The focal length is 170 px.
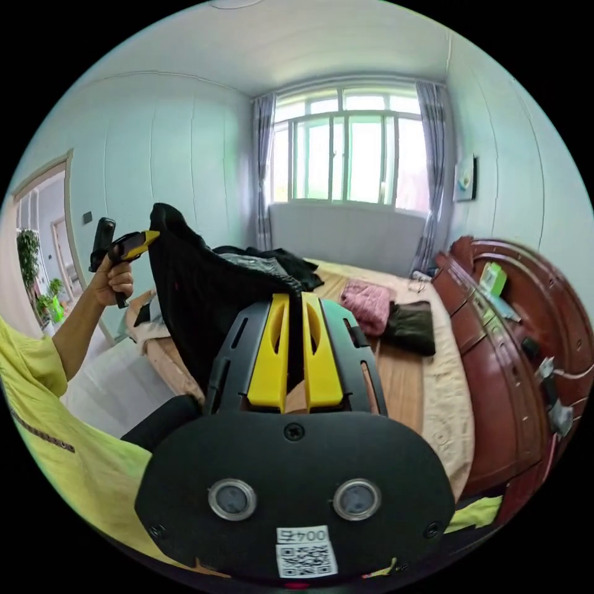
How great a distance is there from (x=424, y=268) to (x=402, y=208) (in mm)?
1083

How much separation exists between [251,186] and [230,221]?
97.7 cm

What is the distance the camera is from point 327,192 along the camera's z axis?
2.859m

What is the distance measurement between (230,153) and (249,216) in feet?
4.707

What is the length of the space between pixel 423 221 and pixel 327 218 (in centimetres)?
171.4

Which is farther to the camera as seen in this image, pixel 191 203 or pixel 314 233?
pixel 314 233

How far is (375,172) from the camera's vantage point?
232.0cm

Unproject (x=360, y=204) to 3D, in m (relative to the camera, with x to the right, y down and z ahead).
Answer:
(1.123, -1.650, 2.593)

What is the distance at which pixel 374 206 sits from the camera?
2496 mm

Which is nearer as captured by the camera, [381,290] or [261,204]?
[381,290]

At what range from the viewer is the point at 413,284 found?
5.424 feet

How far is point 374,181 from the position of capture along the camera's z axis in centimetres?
240.4

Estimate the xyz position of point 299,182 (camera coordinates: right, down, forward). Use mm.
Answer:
(80, -2384, 3043)

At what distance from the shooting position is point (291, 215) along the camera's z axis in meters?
3.274

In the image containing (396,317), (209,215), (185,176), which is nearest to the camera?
(396,317)

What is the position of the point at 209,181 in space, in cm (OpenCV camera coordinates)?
(-153.1, -211.9, 243.5)

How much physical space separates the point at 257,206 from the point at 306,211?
3.805ft

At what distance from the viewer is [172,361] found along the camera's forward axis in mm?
813

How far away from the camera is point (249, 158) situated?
2884mm

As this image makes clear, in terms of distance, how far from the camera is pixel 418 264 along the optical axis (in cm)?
249.0

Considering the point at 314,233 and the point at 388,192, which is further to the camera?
the point at 314,233

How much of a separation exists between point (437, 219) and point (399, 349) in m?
2.609

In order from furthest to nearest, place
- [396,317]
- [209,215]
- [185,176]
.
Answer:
[209,215] > [185,176] > [396,317]
